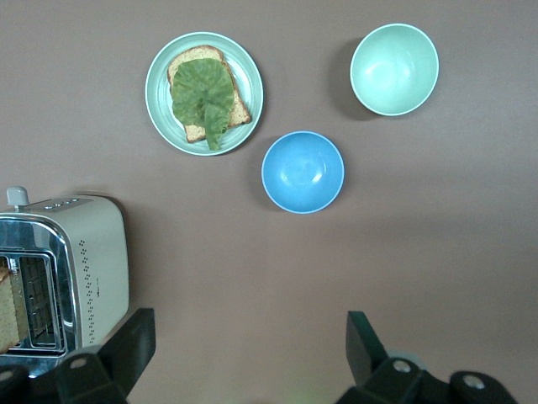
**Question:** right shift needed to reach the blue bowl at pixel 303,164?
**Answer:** Yes.

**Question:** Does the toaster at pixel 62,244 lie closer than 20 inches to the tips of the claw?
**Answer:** Yes.

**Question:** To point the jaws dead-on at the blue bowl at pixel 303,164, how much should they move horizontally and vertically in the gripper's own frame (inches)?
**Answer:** right 3; up 4

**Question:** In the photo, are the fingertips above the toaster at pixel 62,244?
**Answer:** No.

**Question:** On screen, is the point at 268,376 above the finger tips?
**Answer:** No.

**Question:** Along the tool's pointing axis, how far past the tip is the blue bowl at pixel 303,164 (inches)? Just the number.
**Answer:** 16

